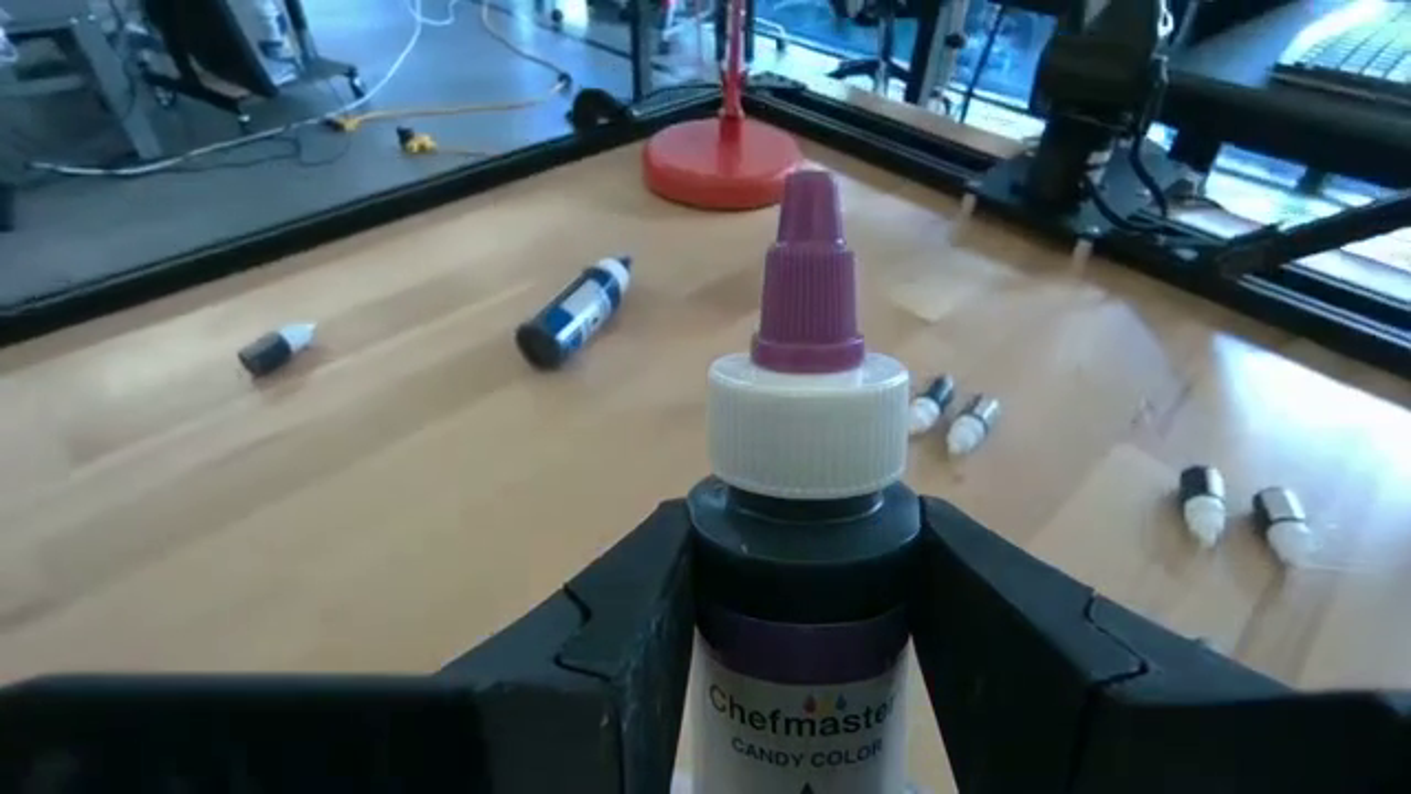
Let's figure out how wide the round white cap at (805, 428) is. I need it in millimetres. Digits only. 15
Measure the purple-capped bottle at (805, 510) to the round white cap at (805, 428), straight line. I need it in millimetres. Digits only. 12
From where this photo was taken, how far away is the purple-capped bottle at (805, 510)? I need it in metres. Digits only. 0.092
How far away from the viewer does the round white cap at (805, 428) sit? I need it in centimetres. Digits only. 8.8
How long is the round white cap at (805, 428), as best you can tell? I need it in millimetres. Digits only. 26
